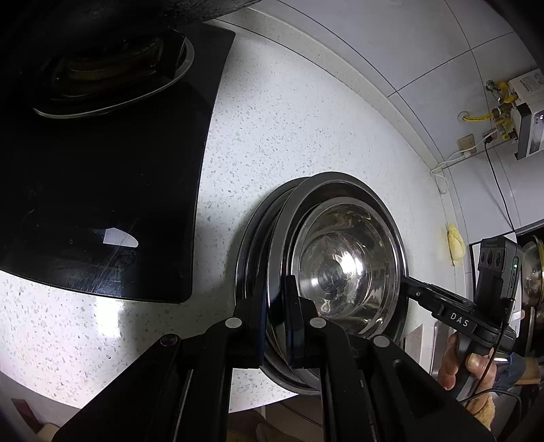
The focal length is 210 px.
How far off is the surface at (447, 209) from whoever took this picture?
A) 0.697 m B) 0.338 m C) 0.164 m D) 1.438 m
A) 0.697 m
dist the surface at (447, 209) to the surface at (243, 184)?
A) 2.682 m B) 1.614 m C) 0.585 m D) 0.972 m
D) 0.972 m
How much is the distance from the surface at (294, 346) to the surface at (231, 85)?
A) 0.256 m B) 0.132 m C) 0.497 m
A) 0.256 m
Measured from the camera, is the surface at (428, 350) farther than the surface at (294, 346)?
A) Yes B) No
A) Yes
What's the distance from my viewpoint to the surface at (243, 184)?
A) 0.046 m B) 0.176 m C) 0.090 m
B) 0.176 m
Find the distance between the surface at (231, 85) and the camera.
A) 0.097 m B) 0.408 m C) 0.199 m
C) 0.199 m
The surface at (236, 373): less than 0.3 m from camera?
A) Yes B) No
A) Yes
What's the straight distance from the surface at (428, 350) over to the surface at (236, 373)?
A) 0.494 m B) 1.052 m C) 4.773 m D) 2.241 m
A) 0.494 m
